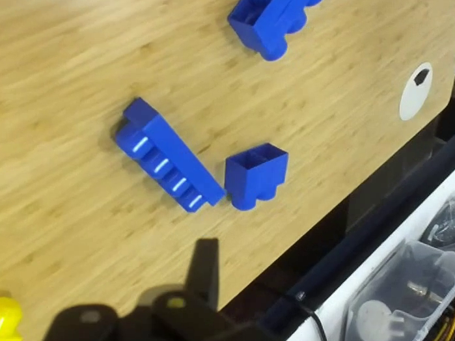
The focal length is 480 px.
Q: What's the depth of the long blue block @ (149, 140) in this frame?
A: 37.2 centimetres.
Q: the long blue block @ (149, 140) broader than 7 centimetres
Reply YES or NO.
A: NO.
